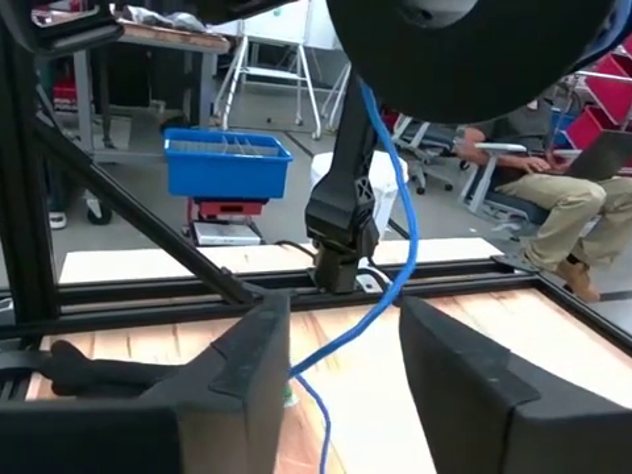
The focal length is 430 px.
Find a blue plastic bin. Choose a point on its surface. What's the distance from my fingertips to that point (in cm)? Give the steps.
Where the fingertips would meet: pixel (348, 311), depth ≈ 10.9 cm
Blue plastic bin: pixel (228, 165), depth ≈ 186.2 cm
Ahead = object depth − fingertip depth = 186.2 − 10.9 = 175.3 cm
Right of the fingertips ≈ -35.5 cm
Down from the fingertips ≈ -34.0 cm
Distance = √(ahead² + right² + down²) = √(175.3² + (-35.5)² + (-34.0)²) = 182.1 cm
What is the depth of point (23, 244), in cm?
40.4
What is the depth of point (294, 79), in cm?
475.2
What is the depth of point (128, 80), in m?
2.88
